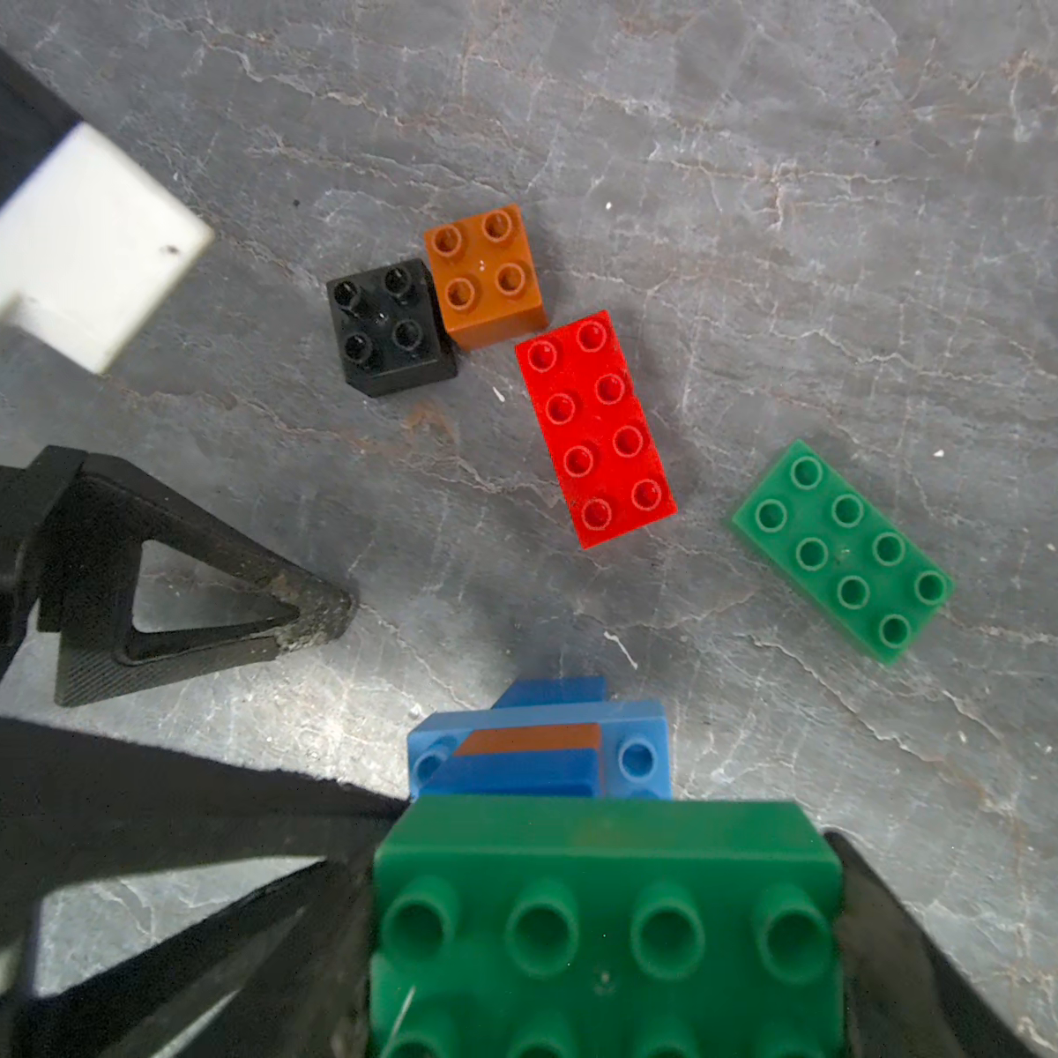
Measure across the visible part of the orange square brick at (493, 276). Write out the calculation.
True size ≈ 3.1 cm
Endpoints: (436, 291), (534, 266)
Apparent size = √((534 − 436)² + (291 − 266)²) = 101 px
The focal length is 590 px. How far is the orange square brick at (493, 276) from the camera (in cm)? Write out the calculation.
Depth = focal length × true size ÷ apparent size = 590 × 3.1 ÷ 101 = 18.1 cm
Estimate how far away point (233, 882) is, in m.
0.202
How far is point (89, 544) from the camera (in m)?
0.160
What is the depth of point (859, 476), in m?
0.200
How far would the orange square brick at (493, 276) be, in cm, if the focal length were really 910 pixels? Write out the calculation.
Depth = focal length × true size ÷ apparent size = 910 × 3.1 ÷ 101 = 27.9 cm
